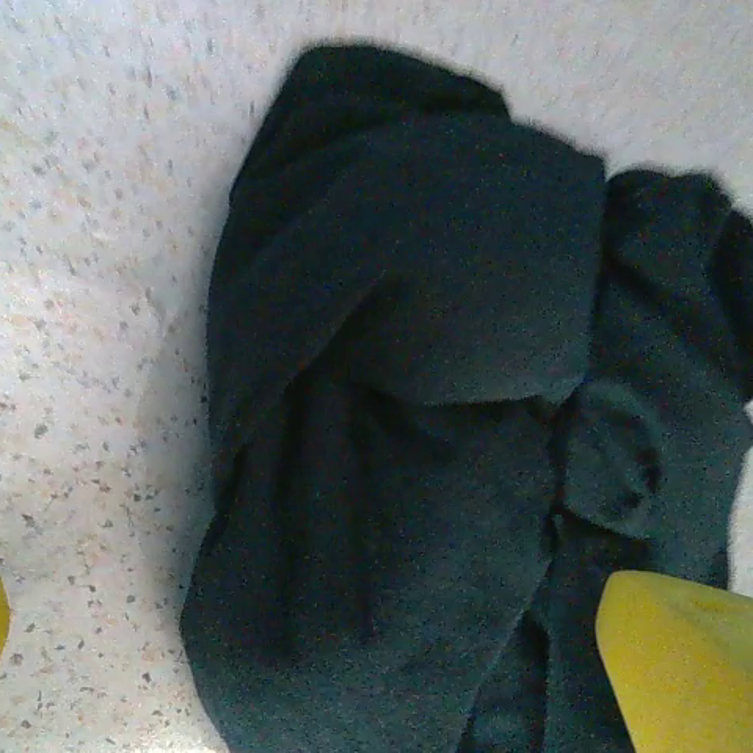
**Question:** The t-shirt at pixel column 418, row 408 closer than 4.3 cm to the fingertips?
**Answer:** nope

